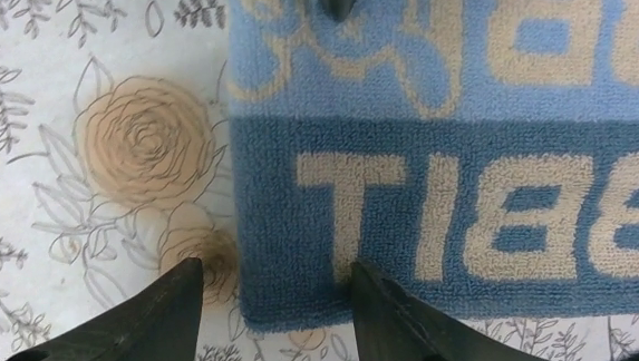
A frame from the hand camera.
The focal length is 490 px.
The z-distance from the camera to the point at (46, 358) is 6.9 cm.
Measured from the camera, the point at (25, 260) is 14.0 cm away.
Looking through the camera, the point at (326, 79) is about 14.1 cm away.
